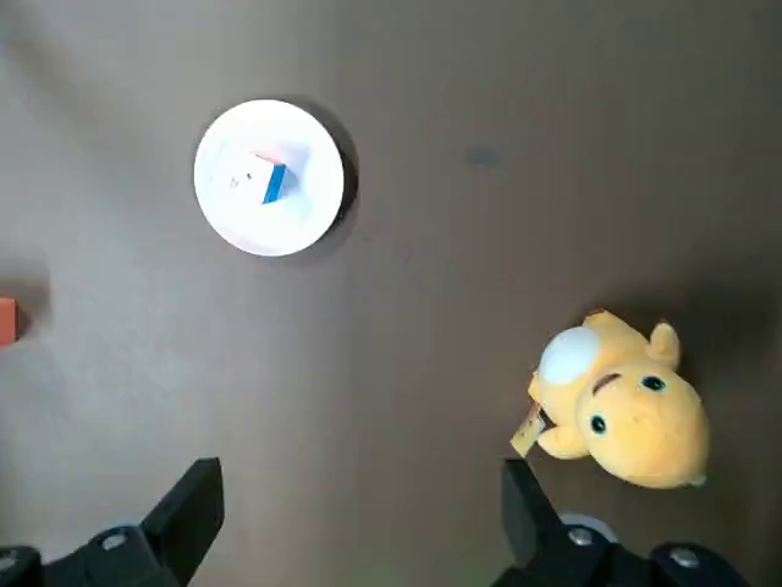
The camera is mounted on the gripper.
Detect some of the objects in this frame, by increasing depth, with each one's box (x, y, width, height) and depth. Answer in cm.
1. yellow plush toy: [512, 311, 197, 177]; 42.0 cm
2. blue and white block: [243, 154, 44, 50]; 53.6 cm
3. white round plate: [194, 100, 151, 157]; 57.8 cm
4. orange block: [0, 297, 17, 50]; 63.0 cm

